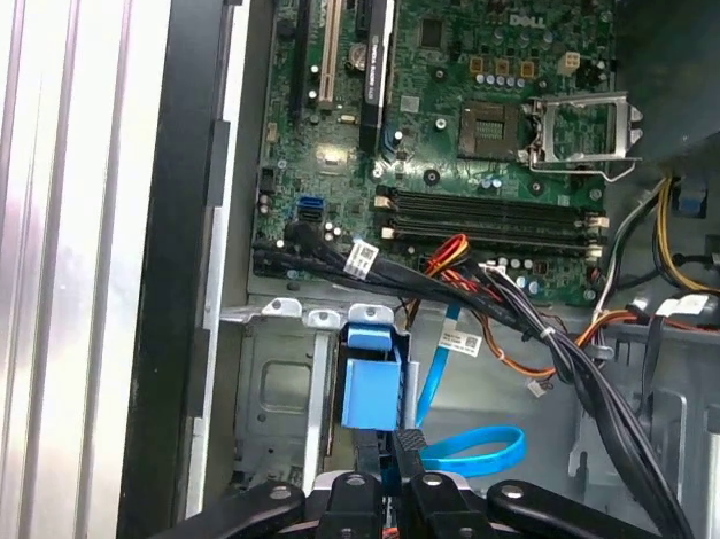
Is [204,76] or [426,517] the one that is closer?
[426,517]

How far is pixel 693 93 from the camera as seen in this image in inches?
10.27

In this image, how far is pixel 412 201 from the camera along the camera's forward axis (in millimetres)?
315

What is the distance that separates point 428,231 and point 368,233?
4.2cm

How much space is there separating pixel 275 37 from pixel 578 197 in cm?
24.7

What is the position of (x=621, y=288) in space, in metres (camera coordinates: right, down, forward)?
(0.192, 0.014, 0.333)

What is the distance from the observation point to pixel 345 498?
106mm

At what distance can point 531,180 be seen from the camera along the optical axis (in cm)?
32.7

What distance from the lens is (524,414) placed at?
334mm

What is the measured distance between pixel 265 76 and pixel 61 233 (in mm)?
190

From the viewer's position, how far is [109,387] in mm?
328

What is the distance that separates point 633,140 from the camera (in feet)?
0.991

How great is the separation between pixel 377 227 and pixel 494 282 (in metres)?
0.088

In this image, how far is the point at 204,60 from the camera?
0.162 meters

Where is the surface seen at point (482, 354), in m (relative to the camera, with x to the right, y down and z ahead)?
(0.091, 0.063, 0.336)

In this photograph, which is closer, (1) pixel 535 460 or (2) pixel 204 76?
(2) pixel 204 76

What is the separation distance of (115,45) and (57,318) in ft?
0.685

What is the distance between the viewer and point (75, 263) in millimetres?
332

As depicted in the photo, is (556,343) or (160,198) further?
(556,343)

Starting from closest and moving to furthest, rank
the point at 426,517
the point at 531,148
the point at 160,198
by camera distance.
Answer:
the point at 426,517 < the point at 160,198 < the point at 531,148

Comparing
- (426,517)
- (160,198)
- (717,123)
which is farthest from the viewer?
(717,123)

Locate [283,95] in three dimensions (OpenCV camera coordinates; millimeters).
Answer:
(-55, -123, 324)

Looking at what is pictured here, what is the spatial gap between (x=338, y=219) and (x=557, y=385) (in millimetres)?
202
